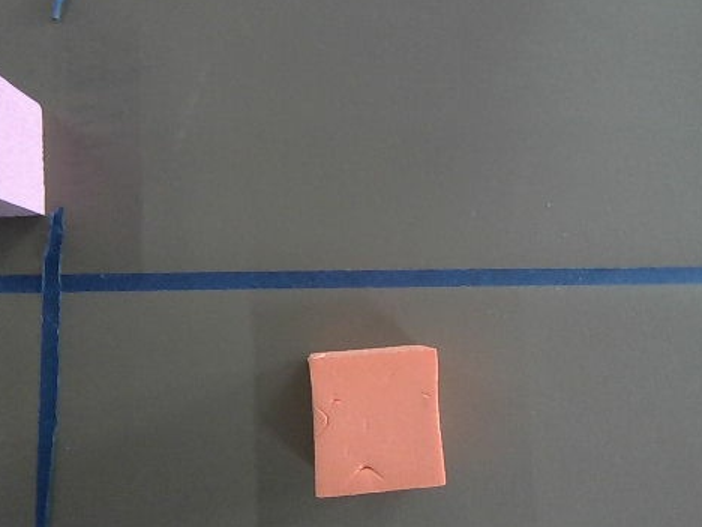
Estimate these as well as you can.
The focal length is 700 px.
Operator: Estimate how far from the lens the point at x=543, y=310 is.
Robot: It's about 38.3 cm away.
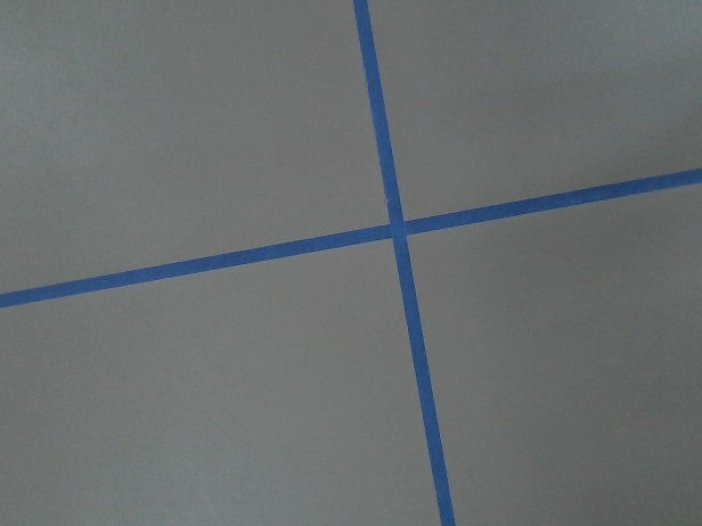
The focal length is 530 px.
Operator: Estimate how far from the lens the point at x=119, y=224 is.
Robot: It's about 38.0 cm away.
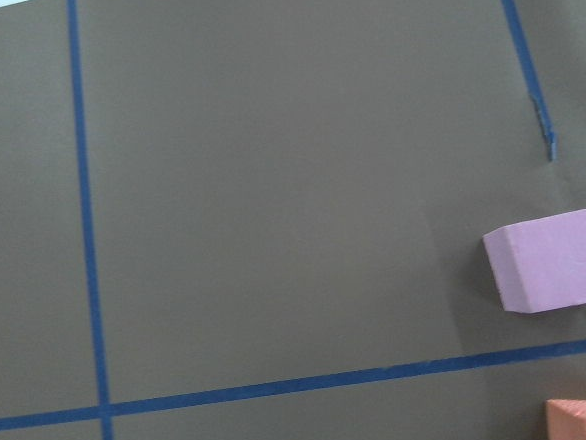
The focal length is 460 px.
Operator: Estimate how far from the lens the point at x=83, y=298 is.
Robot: It's about 41.0 cm away.
